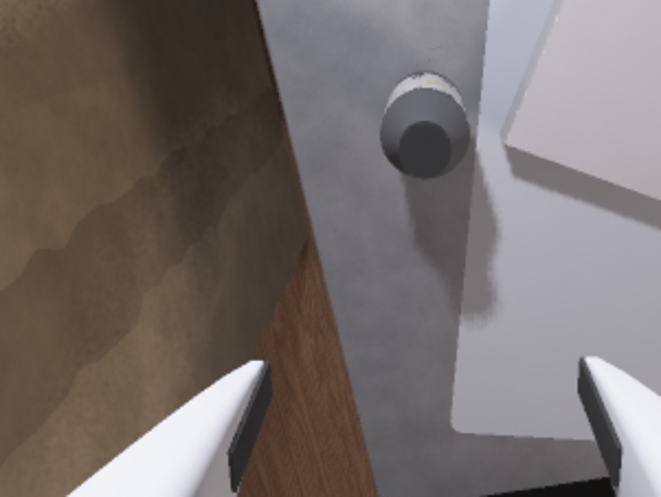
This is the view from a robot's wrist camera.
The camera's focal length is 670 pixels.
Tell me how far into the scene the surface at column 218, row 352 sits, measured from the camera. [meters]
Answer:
0.868 meters
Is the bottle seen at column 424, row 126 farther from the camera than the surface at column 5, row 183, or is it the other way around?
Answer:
The surface at column 5, row 183
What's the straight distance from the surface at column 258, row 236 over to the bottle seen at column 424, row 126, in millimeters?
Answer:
732 millimeters
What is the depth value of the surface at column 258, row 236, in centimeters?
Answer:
107.8 centimeters
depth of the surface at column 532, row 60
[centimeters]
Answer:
44.9 centimeters
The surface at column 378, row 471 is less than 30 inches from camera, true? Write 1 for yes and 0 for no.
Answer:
1
